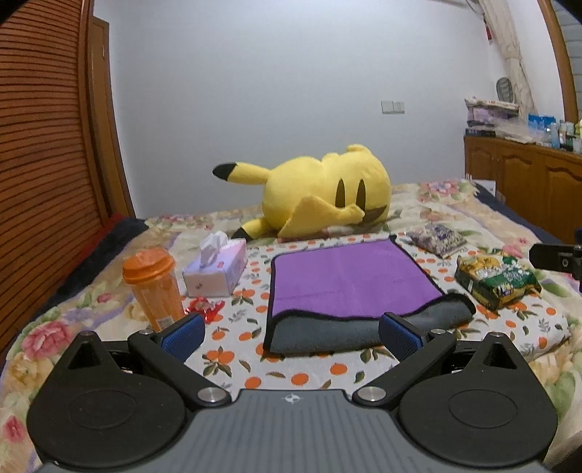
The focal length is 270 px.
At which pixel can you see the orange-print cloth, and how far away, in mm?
(239, 330), 391 mm

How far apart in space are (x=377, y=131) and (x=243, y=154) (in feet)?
2.989

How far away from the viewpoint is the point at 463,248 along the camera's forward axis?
1.776 feet

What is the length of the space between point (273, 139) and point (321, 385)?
64.92 inches

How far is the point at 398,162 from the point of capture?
68.03 inches

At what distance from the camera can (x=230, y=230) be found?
2.952 ft

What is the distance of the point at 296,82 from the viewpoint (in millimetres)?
1508

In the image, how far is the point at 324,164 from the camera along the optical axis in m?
0.767

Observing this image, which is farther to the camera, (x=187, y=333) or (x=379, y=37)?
(x=379, y=37)

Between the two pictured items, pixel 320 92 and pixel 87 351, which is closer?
pixel 87 351

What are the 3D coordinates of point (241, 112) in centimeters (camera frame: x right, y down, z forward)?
(-34.4, -90.4, 158.0)

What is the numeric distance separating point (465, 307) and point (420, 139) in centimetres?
172.0

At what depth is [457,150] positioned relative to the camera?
166.7 centimetres

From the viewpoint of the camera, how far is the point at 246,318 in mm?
419

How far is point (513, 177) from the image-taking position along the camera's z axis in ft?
3.872

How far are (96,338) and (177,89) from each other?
1.942m

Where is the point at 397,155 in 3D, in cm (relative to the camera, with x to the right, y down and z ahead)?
(72.1, -67.2, 170.5)

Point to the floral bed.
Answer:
[51, 327]

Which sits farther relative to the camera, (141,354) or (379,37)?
(379,37)
